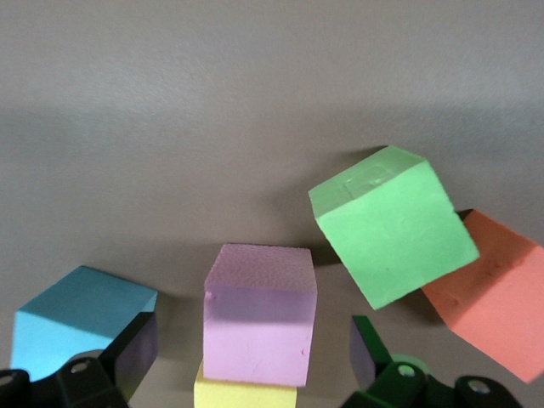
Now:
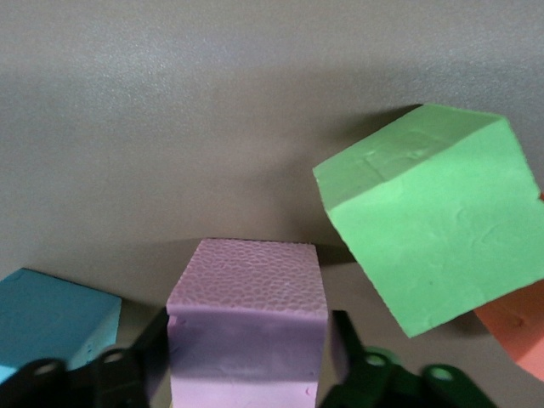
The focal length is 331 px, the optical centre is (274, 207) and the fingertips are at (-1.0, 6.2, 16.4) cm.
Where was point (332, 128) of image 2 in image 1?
[323, 162]
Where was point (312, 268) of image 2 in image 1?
[307, 264]
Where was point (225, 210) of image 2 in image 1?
[242, 222]
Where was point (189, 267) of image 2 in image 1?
[216, 261]
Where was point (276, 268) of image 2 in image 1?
[280, 263]
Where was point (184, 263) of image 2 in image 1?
[209, 262]
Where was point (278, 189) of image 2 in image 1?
[282, 206]
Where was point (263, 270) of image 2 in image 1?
[270, 265]
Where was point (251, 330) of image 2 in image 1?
[264, 302]
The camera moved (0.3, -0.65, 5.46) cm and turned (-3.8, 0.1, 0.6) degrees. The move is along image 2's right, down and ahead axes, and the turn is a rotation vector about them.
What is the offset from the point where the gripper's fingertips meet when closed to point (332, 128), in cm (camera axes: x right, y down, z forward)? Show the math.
Same point in image 1: (323, 162)
Lens distortion: small, but the shift is too small to rely on once the turn is undone
Estimated depth ≈ 15.5 cm
Right of the camera = (x - centre x) * depth / focal length = (332 - 274) * 15.5 / 331 = 2.7 cm
Down from the camera = (y - centre y) * depth / focal length = (128 - 207) * 15.5 / 331 = -3.7 cm
From the fingertips = (right, down, depth) - fingertips = (2.7, -3.7, 15.5) - (-1.0, 6.2, 16.4) = (3.7, -9.9, -0.9) cm
Would closing now pinch that exact spot? no
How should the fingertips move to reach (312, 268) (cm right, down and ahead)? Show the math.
Same point in image 1: (307, 264)
Lens distortion: small
Corrected for the turn = (307, 264) rotated by (3.8, -0.1, -0.6) degrees = (307, 241)
Disparity in y = 241 - 268 = -27 px
Pixels from centre = 241 - 207 = 34 px
Depth = (focal length * move down - pixels from centre * move ahead) / disparity = (331 * (-0.65) - 34 * 5.46) / (-27) = (-215.15 - 185.64) / (-27) = -400.79 / (-27) = 14.8 cm
Right of the camera = (x - centre x) * depth / focal length = (312 - 274) * 14.8 / 331 = 1.7 cm
Down from the camera = (y - centre y) * depth / focal length = (268 - 207) * 14.8 / 331 = 2.7 cm
From the fingertips = (right, down, depth) - fingertips = (1.7, 2.7, 14.8) - (-1.0, 6.2, 16.4) = (2.7, -3.5, -1.6) cm
Would closing now pinch that exact spot? no
